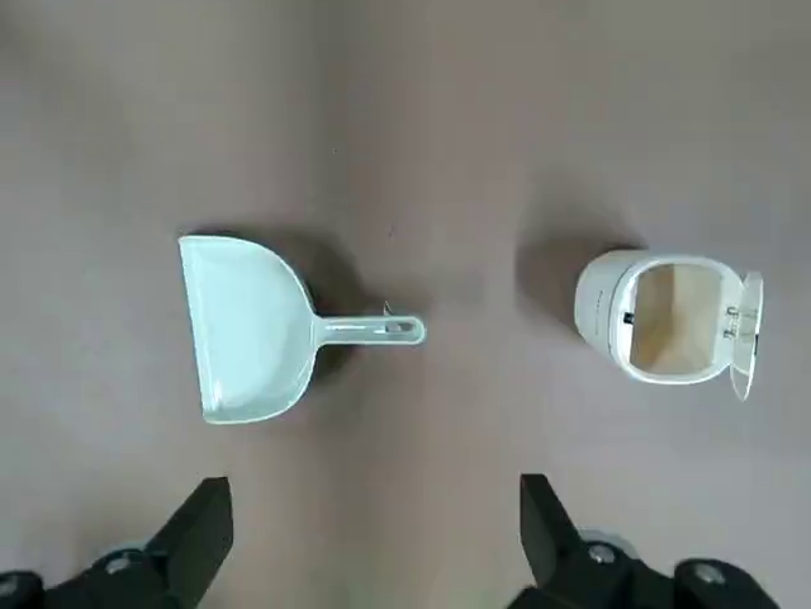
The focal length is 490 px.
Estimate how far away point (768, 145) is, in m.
0.58
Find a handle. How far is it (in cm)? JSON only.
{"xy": [387, 329], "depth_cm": 55.7}
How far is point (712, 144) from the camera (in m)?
0.58
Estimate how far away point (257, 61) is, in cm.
56.1
